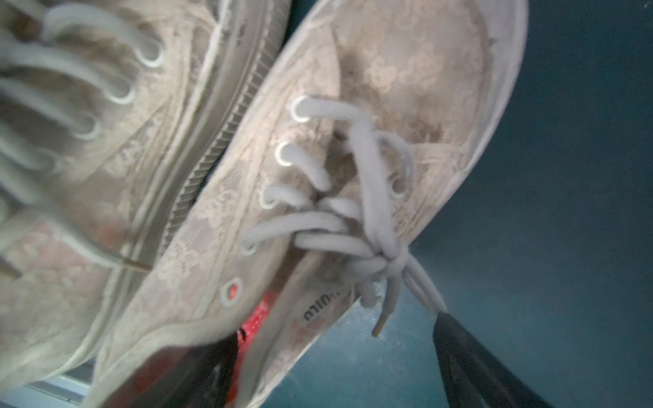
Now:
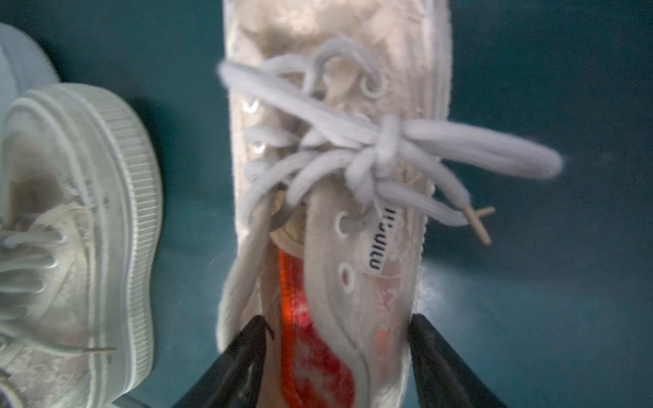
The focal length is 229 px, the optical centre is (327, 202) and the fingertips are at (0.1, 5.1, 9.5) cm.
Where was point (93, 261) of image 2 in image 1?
[186, 120]
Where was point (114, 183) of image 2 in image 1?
[258, 9]
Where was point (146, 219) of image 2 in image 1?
[253, 92]
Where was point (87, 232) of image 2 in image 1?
[198, 67]
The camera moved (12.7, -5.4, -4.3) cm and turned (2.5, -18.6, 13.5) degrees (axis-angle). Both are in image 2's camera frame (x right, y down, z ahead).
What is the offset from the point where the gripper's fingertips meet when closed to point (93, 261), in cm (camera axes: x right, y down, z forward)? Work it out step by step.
In image 1: (186, 120)
Lens distortion: small
With the camera's turn undone = (186, 120) rotated by (-2.5, 18.6, -13.5) degrees = (263, 163)
Shift in x = 263 - 93 = 170 px
Pixels from centre = 263 - 327 = -64 px
Depth = (focal length * move right - pixels from centre * move ahead) / shift = (229 * 12.7 - (-64) * (-4.3)) / 170 = (2908.3 - 275.2) / 170 = 2633.1 / 170 = 15.5 cm
Right of the camera ≈ -15.9 cm
Down from the camera ≈ 3.8 cm
Offset = (right, down, depth) - fingertips = (-15.9, 3.8, 15.5) - (0.1, 5.1, 9.5) = (-16.0, -1.3, 6.0) cm
Is that point where the fingertips would close? no
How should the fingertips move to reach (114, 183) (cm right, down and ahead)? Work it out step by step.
In image 1: (258, 9)
Lens distortion: small
With the camera's turn undone = (258, 9) rotated by (-2.5, 18.6, -13.5) degrees = (297, 48)
Shift in x = 297 - 114 = 183 px
Pixels from centre = 297 - 327 = -30 px
Depth = (focal length * move right - pixels from centre * move ahead) / shift = (229 * 12.7 - (-30) * (-4.3)) / 183 = (2908.3 - 129) / 183 = 2779.3 / 183 = 15.2 cm
Right of the camera = (x - centre x) * depth / focal length = (114 - 327) * 15.2 / 229 = -14.1 cm
Down from the camera = (y - centre y) * depth / focal length = (183 - 202) * 15.2 / 229 = -1.3 cm
Offset = (right, down, depth) - fingertips = (-14.1, -1.3, 15.2) - (0.1, 5.1, 9.5) = (-14.2, -6.4, 5.7) cm
Is that point where the fingertips would close? no
